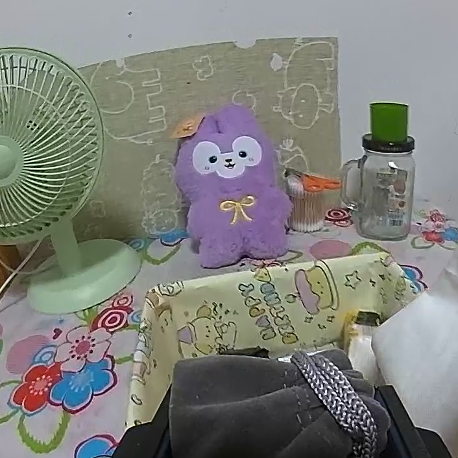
> Edge to edge, how wide is the purple plush toy? A rough figure will do.
0.12 meters
> Quick one: the green desk fan or the green lid, which is farther out from the camera?
the green lid
